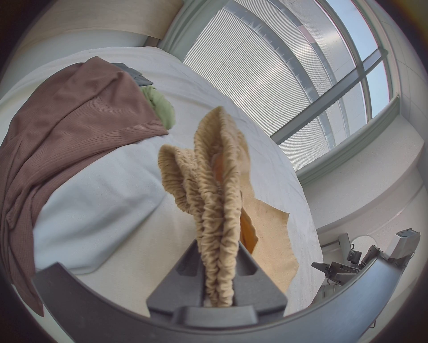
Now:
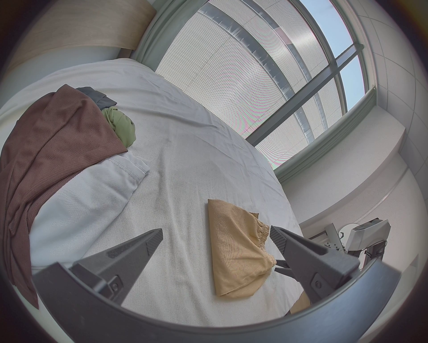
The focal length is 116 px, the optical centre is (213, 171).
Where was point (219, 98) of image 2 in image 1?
[246, 92]
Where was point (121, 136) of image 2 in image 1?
[161, 117]
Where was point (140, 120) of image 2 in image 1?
[176, 106]
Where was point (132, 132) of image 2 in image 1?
[172, 115]
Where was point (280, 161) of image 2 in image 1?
[300, 164]
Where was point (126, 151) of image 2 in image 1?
[167, 133]
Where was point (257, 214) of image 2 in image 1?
[287, 214]
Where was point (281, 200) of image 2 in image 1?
[303, 203]
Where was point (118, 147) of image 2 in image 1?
[159, 128]
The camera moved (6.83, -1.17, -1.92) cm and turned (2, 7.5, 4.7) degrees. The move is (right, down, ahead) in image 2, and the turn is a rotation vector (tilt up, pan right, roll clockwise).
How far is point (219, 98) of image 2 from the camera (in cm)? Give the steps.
Match in image 1: (246, 92)
Lens distortion: too large to triangulate
Estimated depth ≈ 106.1 cm
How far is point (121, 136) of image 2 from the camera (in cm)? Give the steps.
Match in image 1: (161, 117)
Lens distortion: too large to triangulate
Estimated depth ≈ 20.9 cm
